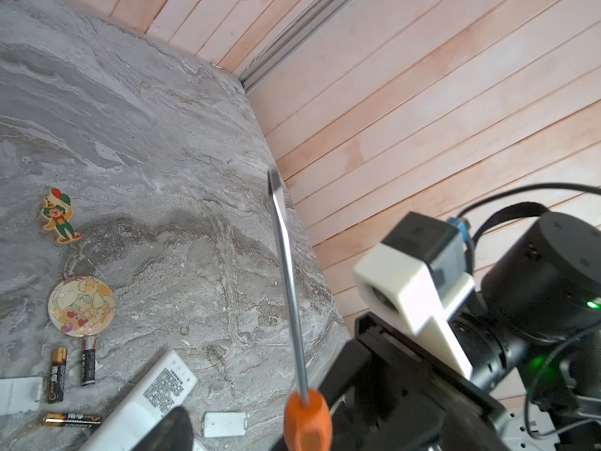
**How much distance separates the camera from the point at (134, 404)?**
0.298m

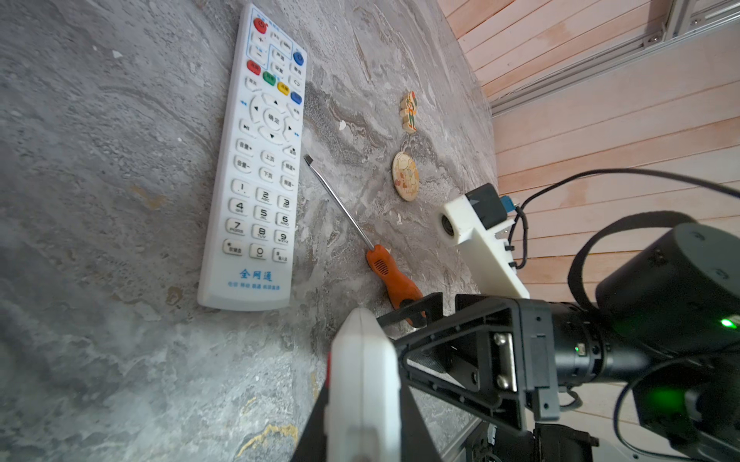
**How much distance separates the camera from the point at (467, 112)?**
0.574m

